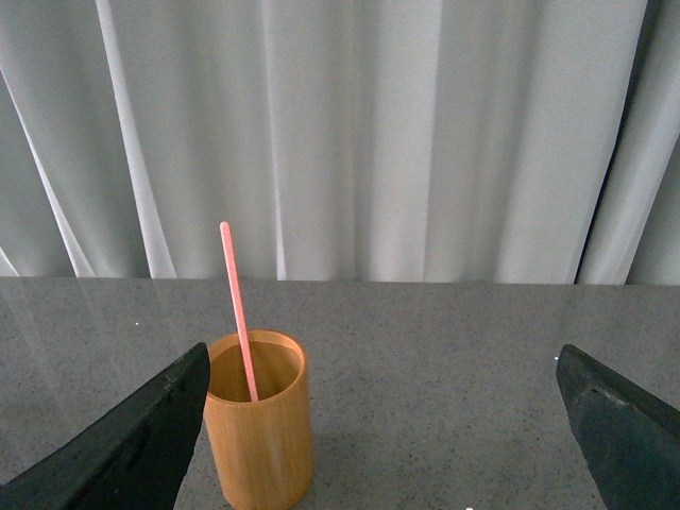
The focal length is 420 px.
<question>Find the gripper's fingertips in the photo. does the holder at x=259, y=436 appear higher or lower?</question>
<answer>Lower.</answer>
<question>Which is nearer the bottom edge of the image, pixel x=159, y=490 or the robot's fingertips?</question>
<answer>Pixel x=159, y=490.</answer>
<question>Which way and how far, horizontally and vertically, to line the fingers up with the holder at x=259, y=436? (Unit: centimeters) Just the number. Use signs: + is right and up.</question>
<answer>(-6, -18)</answer>
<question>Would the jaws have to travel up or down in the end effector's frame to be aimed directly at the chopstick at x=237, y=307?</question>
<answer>down</answer>
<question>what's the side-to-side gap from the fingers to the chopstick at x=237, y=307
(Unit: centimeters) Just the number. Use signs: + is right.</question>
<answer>-9</answer>
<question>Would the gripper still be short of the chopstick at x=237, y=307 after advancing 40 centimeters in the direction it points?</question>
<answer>No.</answer>
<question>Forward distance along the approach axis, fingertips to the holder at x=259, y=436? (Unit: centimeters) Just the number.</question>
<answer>12</answer>
